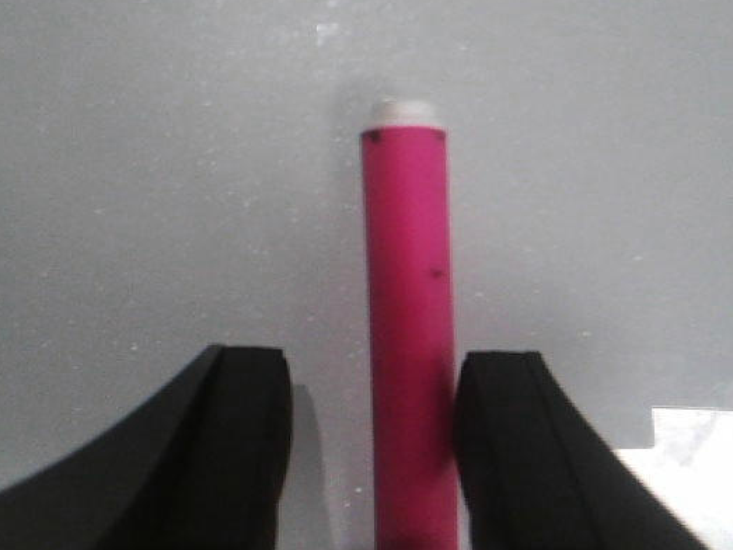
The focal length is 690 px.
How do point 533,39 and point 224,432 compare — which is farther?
point 533,39

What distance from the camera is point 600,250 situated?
0.436 ft

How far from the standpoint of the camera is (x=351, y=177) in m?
0.13

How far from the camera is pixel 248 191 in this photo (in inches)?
5.29

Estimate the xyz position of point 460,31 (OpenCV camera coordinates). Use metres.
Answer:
(0.018, -0.047, 0.131)

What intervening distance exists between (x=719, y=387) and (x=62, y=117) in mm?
138

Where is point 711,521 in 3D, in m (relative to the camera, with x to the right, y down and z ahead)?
(0.067, 0.048, 0.137)

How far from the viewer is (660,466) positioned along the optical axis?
0.14m

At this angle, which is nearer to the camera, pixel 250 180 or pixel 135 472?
pixel 135 472

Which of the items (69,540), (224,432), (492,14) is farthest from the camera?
(492,14)

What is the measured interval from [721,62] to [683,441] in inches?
2.88

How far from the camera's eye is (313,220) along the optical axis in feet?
0.44

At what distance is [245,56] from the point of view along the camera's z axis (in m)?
0.13

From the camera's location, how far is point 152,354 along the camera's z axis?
0.14 meters

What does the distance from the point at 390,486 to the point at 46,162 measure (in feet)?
0.29

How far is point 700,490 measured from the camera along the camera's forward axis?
136 mm

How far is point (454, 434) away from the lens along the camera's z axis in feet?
0.38

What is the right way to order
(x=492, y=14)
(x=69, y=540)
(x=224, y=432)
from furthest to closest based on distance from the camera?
(x=492, y=14)
(x=224, y=432)
(x=69, y=540)

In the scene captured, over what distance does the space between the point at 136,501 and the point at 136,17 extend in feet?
0.32

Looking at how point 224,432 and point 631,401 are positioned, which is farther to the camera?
point 631,401

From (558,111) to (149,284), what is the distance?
87 millimetres

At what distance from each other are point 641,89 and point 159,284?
0.331 ft

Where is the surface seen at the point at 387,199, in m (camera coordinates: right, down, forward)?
(0.004, -0.012, 0.114)
